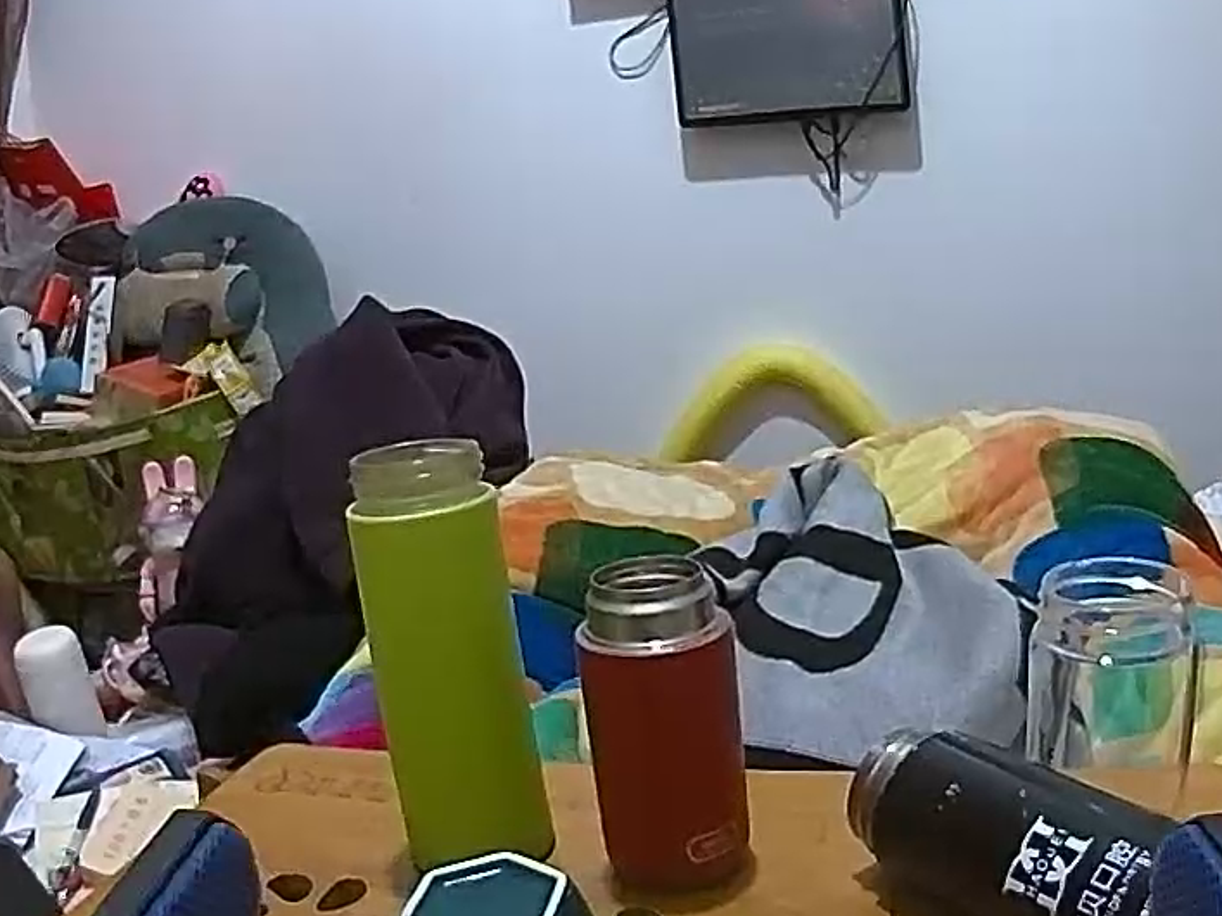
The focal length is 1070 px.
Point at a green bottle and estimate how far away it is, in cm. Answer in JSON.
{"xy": [426, 560], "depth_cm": 39.9}
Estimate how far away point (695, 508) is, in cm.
113.6
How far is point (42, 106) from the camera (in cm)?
204.2
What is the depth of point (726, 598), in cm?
79.9
